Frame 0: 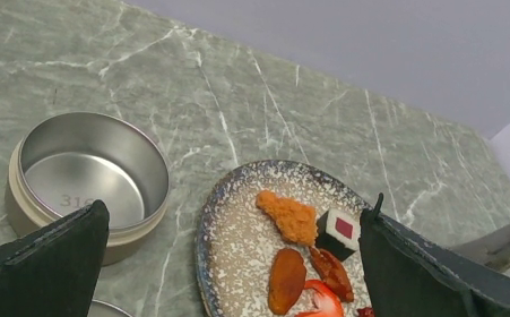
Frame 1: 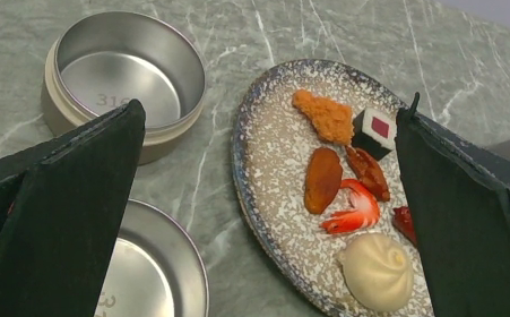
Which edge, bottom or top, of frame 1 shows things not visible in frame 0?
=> Bottom
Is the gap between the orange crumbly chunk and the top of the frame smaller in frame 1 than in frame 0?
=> Yes
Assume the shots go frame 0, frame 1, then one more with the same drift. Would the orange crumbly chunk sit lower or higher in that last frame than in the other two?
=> Higher
